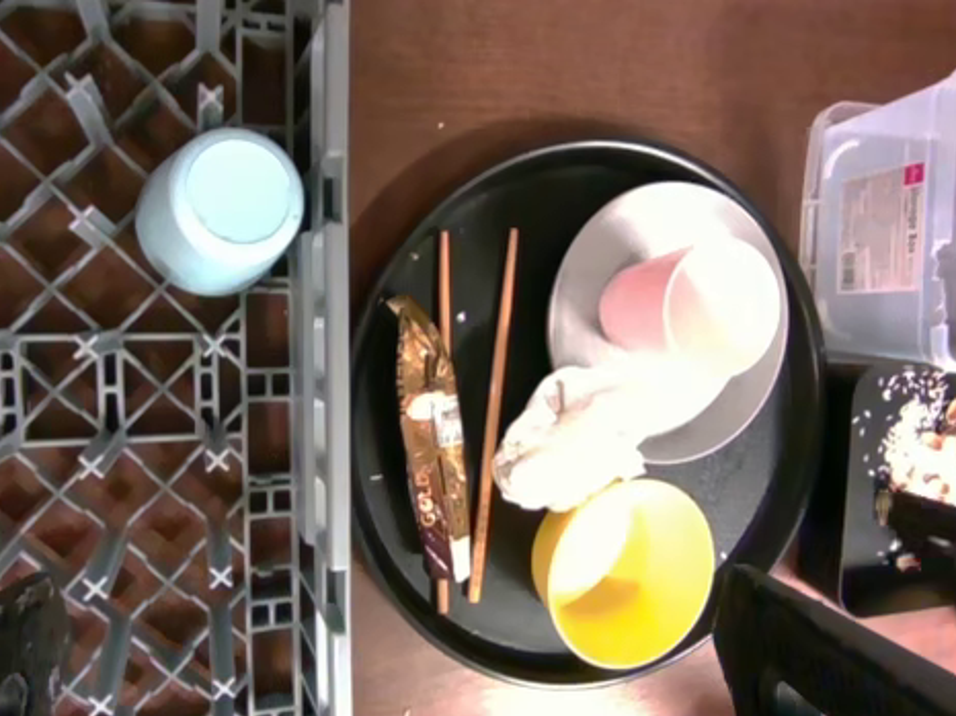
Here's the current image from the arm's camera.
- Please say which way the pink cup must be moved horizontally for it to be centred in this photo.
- Left
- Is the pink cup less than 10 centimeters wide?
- Yes
